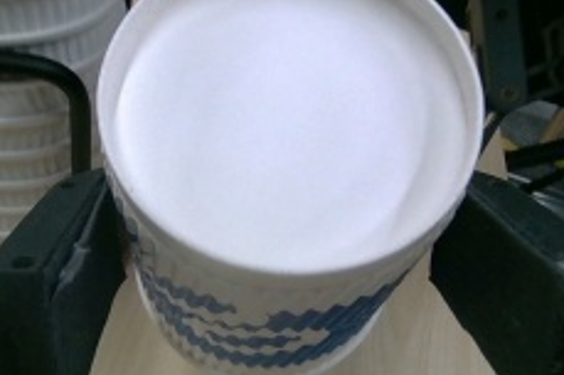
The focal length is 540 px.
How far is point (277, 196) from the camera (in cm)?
7.4
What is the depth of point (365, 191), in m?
0.075
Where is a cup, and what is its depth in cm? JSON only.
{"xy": [289, 99], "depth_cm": 7.9}
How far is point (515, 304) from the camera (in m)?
0.077
